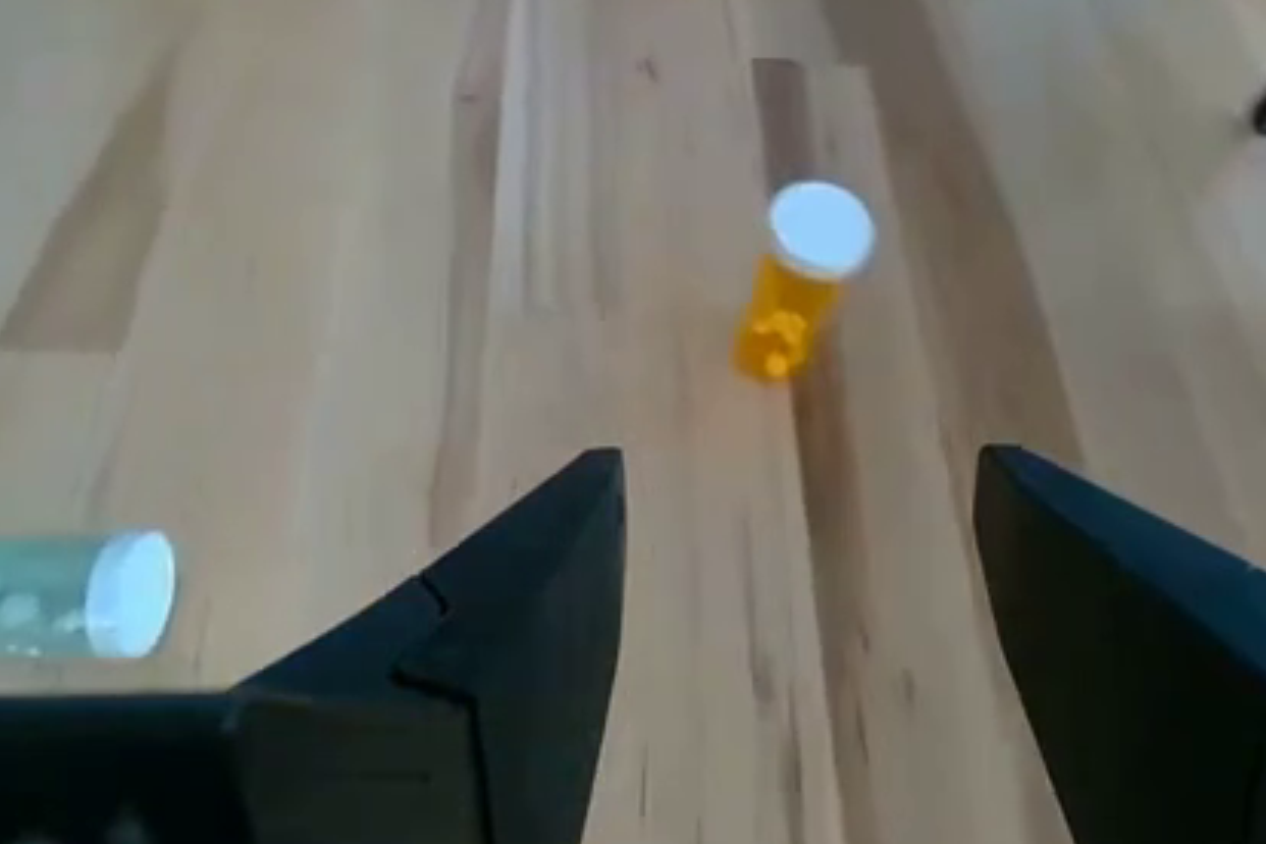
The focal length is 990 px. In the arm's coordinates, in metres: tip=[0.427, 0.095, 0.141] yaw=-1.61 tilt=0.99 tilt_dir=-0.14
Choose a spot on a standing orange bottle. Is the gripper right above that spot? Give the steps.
Standing orange bottle: pixel (793, 276)
Where the gripper would land: (677, 763)
Error right in the image ≈ 0.020 m
Error up in the image ≈ 0.103 m
Image right, in the arm's axes = (cos(yaw), sin(yaw)) = (cos(-1.61), sin(-1.61)) = (-0.039, -0.999)
Image up, in the arm's axes = (-sin(yaw), cos(yaw)) = (0.999, -0.039)
Move = error right · image right + error up · image up = 0.020 · (-0.039, -0.999) + 0.103 · (0.999, -0.039) = (0.102, -0.024) m
Target = tip + move = (0.427, 0.095) + (0.102, -0.024) = (0.529, 0.071) m
Length of the move = √(0.102² + (-0.024)²) = 0.105 m
Lined up (within 0.02 m)? 0.105 ≥ 0.02, so no
